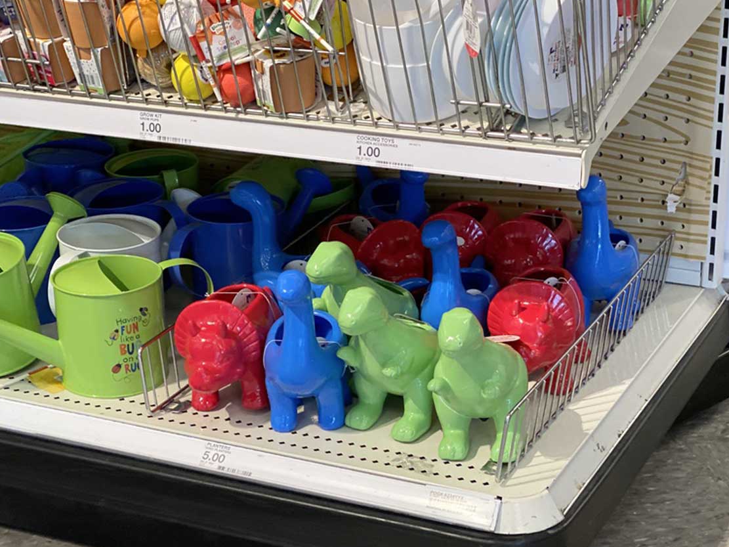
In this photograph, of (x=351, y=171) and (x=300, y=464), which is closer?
(x=300, y=464)

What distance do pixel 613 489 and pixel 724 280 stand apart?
1.79ft

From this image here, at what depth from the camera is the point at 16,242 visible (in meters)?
1.60

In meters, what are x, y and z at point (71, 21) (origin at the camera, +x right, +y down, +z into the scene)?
(-0.36, -0.31, 1.40)

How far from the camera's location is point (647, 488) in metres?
1.66

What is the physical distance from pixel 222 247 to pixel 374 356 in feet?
1.45

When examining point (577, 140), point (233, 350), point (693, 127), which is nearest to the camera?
point (577, 140)

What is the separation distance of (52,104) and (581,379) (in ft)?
2.54

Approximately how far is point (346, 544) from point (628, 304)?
0.55m

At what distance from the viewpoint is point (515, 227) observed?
1619mm

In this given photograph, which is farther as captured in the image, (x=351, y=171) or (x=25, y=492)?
(x=351, y=171)

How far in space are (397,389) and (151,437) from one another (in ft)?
1.03

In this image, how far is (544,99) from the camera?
3.91 feet

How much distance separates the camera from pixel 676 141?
1.69m

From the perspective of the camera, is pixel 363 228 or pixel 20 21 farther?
pixel 363 228

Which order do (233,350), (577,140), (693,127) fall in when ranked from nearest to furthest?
(577,140)
(233,350)
(693,127)

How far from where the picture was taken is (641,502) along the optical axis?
5.33ft

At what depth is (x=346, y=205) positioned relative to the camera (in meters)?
1.91

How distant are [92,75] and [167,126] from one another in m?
0.13

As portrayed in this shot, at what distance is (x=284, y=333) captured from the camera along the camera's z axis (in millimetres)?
1353

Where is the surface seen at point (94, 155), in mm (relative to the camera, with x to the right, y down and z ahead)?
(-482, -210, 2003)

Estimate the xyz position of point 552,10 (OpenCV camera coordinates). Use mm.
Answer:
(193, -270, 1153)

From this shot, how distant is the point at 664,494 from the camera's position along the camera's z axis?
1.64 metres
